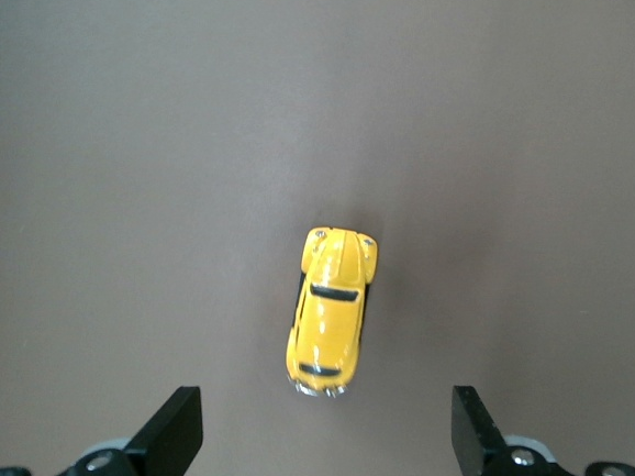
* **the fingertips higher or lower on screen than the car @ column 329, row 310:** lower
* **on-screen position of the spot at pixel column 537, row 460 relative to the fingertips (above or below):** below
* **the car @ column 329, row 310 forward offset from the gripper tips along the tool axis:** 3.8 in
